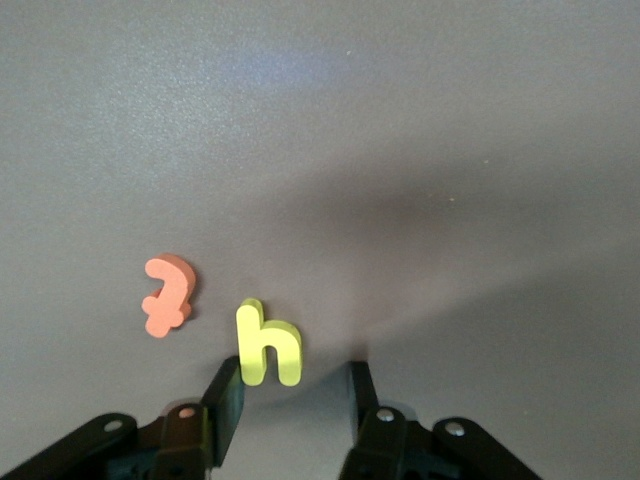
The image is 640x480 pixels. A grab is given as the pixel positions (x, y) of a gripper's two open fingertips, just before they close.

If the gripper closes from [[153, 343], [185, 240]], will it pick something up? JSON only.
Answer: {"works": true}

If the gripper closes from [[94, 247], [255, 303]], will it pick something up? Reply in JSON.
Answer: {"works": false, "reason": "blocked"}

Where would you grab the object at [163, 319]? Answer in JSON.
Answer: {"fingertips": [[123, 284], [222, 305]]}

